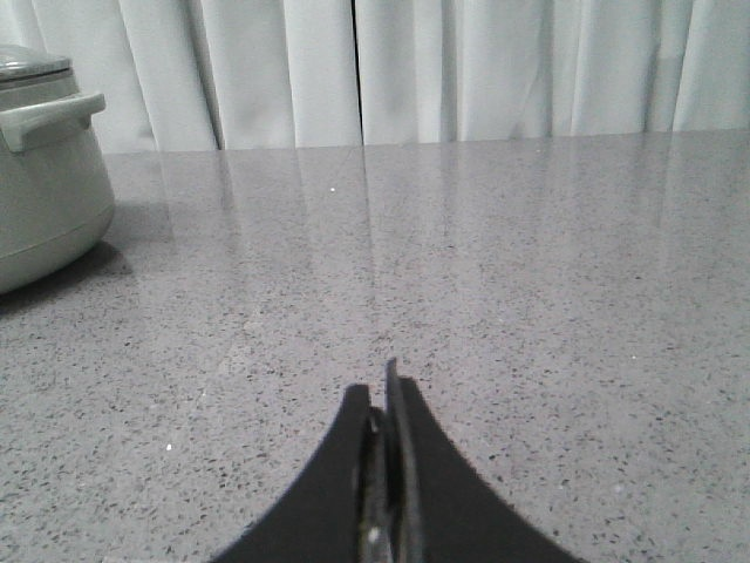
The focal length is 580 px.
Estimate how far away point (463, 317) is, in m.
0.334
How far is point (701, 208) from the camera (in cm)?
47.4
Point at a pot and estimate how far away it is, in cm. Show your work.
Location: (55, 190)
Edges: (57, 56), (57, 269)
Apparent size = 269 - 56 = 213 px
Real size ≈ 14.5 cm
Depth = focal length · real size / apparent size = 580 · 14.5 / 213 = 39.5 cm
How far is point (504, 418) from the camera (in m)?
0.251
